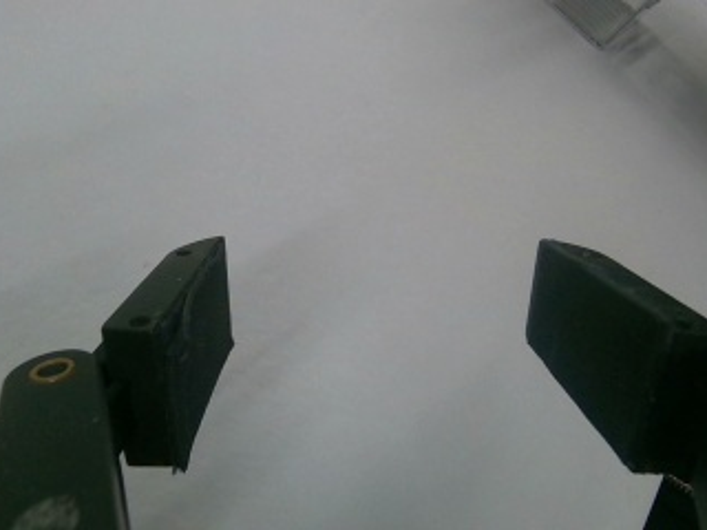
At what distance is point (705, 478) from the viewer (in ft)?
0.24

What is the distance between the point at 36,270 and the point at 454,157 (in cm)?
17.9

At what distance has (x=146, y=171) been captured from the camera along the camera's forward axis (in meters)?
0.17

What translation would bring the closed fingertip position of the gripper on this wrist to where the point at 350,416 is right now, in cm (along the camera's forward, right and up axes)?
(4.3, -0.6, -4.3)

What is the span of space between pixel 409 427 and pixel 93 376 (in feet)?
0.39

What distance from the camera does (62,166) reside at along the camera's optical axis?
15.5 cm

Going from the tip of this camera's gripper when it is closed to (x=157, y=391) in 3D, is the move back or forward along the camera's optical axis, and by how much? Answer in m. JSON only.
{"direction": "back", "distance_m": 0.044}

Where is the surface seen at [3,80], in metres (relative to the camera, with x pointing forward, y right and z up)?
(0.159, -0.122, 0.064)

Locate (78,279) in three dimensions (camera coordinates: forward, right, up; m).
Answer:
(0.141, -0.084, -0.004)

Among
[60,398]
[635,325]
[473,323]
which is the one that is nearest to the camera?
[60,398]

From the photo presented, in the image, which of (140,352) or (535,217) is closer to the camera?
(140,352)

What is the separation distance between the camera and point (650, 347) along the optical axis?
0.08m

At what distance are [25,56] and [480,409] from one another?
210 millimetres

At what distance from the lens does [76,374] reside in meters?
0.07

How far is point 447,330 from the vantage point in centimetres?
18.6

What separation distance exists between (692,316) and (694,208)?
27.1cm

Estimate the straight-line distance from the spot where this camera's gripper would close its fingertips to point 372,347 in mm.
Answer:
62

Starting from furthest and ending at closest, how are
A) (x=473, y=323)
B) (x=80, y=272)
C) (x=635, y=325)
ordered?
(x=473, y=323) > (x=80, y=272) > (x=635, y=325)

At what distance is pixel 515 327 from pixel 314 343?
0.288ft

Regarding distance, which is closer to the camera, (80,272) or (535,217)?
(80,272)

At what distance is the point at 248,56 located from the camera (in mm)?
210

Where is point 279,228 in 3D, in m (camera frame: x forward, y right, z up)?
(0.177, -0.028, 0.013)

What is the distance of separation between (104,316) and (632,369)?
0.13 meters

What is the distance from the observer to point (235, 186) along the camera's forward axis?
177mm

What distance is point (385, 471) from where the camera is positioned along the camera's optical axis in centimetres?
15.3

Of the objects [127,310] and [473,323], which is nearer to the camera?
[127,310]

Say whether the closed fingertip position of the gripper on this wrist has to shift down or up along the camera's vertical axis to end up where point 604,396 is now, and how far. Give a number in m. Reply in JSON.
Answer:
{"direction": "down", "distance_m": 0.017}
